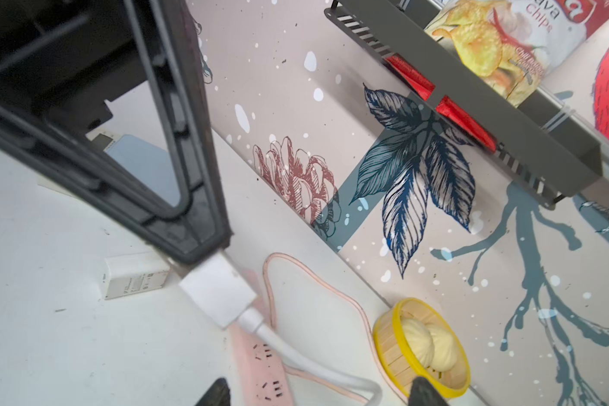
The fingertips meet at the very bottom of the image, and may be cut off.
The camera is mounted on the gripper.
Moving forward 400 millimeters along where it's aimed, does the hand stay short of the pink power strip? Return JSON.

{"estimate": false}

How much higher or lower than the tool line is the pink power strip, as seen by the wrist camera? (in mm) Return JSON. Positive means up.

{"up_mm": -210}

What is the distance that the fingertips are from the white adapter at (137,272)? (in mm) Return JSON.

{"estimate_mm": 297}

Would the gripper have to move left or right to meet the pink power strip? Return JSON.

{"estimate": "left"}

